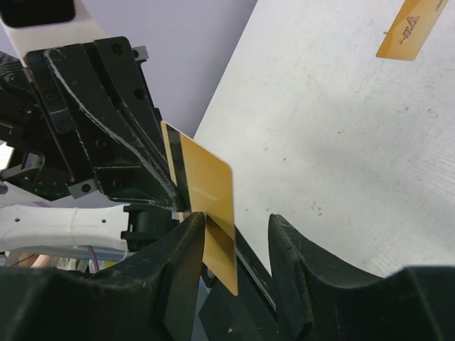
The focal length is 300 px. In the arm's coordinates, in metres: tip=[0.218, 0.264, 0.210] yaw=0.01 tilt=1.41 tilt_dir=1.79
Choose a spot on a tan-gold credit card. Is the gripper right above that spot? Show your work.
Tan-gold credit card: pixel (412, 27)
Spot straight below the gripper: (236, 219)
Gap right in the image ≈ 0.054 m
Gap up in the image ≈ 0.257 m
Image right, in the arm's axes = (cos(yaw), sin(yaw)) = (cos(0.01), sin(0.01)) = (1.000, 0.010)
Image up, in the arm's axes = (-sin(yaw), cos(yaw)) = (-0.010, 1.000)
Move = gap right × image right + gap up × image up = 0.054 × (1.000, 0.010) + 0.257 × (-0.010, 1.000) = (0.051, 0.258) m
Goal = tip + move = (0.218, 0.264) + (0.051, 0.258) = (0.269, 0.522) m
Distance to move = √(0.051² + 0.258²) = 0.263 m
Lined up (within 0.02 m)? 0.263 ≥ 0.02, so no
